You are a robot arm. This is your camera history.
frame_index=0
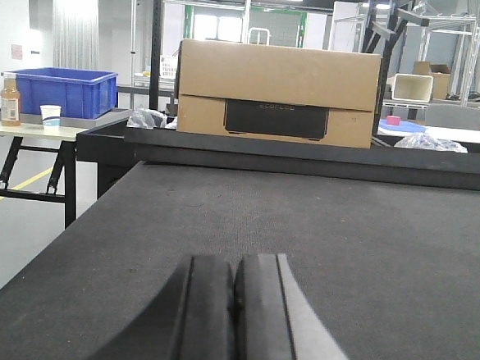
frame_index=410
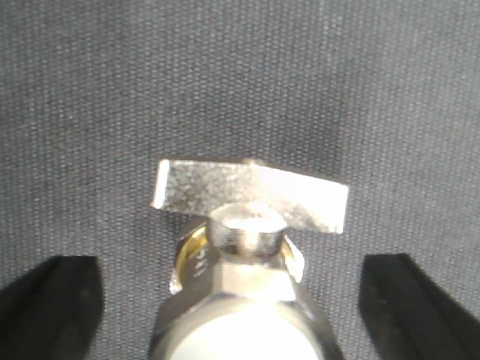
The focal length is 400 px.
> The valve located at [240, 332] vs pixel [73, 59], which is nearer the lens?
the valve located at [240, 332]
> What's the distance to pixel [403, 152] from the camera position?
around 5.3 inches
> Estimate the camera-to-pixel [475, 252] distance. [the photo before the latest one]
around 22.9 inches
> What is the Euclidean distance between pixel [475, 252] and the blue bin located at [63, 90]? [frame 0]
around 52.9 inches
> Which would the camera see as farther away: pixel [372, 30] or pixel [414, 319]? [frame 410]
pixel [372, 30]
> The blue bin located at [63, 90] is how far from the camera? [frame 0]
around 56.1 inches
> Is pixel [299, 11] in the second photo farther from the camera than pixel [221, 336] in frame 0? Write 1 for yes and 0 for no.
1
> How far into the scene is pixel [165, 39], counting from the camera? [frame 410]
around 4.9 inches
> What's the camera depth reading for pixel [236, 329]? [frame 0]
around 3.3 inches
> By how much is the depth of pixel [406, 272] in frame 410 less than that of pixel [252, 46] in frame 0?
33.5 inches
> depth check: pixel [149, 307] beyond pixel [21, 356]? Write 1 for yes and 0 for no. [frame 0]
0
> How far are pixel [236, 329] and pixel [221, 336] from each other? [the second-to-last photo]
around 0.2 inches
